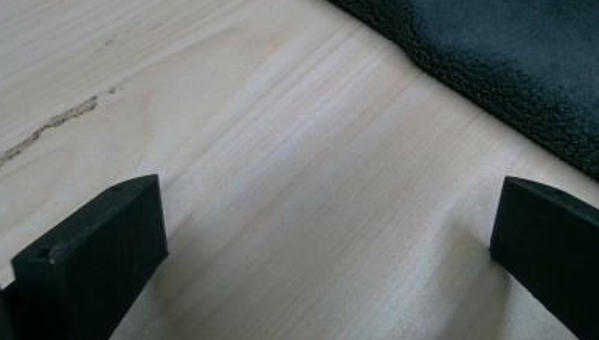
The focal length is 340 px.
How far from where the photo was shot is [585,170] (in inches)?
4.26

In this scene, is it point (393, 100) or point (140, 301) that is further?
point (393, 100)

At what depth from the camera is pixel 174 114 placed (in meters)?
0.118

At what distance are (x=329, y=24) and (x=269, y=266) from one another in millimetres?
99

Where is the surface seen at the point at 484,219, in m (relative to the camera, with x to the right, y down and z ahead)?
(0.056, 0.015, 0.102)

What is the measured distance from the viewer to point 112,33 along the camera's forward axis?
13.5 cm

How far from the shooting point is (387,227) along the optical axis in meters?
0.101

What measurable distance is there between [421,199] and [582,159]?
0.055 m

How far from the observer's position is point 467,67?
0.392ft

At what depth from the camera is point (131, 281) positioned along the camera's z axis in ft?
0.233

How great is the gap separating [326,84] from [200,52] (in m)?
0.051

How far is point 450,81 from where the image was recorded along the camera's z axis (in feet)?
0.402

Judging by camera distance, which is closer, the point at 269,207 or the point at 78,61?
the point at 269,207

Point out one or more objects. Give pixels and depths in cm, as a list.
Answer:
- dark cloth (512,48): 12.1 cm

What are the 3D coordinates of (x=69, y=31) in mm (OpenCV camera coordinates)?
(-94, -56, 135)

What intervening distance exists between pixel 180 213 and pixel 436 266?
7.7 centimetres

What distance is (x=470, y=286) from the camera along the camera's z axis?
9.4 centimetres

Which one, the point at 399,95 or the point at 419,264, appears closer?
the point at 419,264
